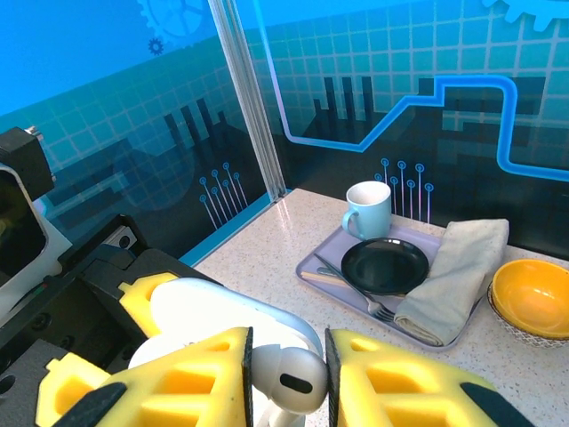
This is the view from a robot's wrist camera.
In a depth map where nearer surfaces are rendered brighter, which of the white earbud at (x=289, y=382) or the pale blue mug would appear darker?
the pale blue mug
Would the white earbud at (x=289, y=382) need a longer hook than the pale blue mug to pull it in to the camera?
no
